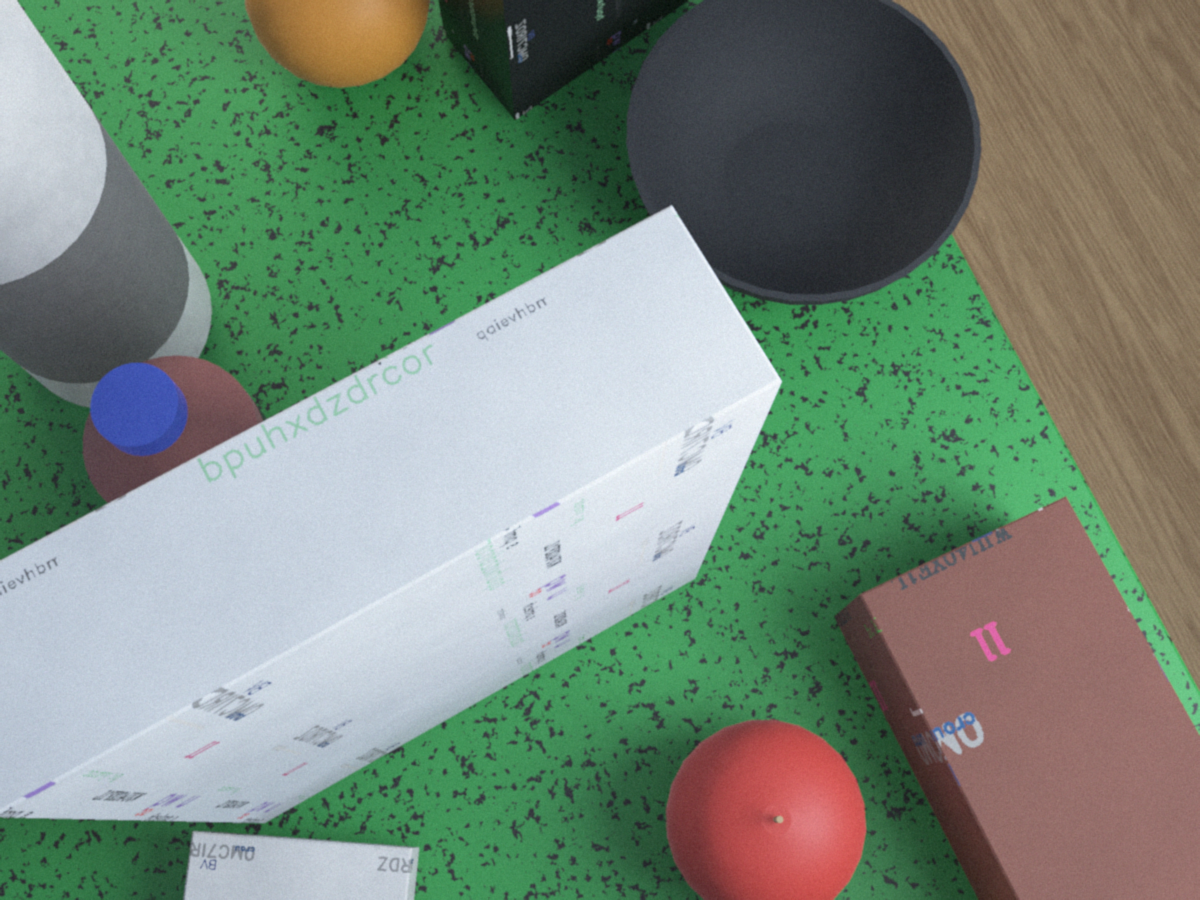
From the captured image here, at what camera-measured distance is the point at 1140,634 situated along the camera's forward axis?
0.587m

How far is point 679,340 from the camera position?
369 mm

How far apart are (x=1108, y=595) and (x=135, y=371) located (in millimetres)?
378

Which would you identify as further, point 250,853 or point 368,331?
point 368,331

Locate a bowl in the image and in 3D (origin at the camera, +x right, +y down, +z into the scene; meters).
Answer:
(805, 143), at (0.097, -0.144, 0.703)

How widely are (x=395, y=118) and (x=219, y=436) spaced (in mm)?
228

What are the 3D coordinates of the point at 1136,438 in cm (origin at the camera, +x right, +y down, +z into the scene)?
(51.1, -1.1, 142.6)

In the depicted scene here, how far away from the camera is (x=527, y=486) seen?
14.14 inches

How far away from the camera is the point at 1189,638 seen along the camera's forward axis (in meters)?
1.379

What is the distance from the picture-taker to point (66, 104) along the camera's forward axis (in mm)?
493

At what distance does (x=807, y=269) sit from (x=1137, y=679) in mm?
229

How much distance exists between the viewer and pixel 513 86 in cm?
67.6

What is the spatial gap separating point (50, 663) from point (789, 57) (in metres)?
0.473

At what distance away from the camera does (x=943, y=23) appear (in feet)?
5.027

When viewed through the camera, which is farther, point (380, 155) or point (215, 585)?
point (380, 155)

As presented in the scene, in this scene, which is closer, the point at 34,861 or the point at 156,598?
the point at 156,598

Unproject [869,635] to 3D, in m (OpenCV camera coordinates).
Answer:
(0.109, 0.075, 0.604)

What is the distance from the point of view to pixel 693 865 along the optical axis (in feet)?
1.879
